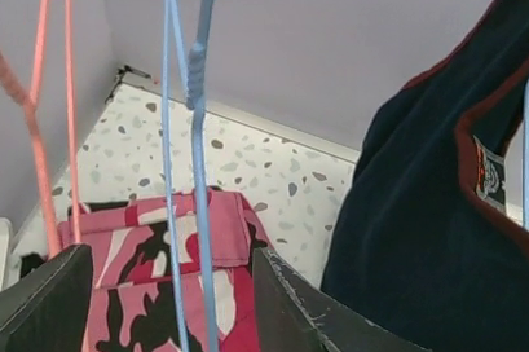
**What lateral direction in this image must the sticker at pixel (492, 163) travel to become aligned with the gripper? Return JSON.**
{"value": "left"}

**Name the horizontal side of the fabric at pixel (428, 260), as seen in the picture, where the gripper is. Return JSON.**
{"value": "left"}

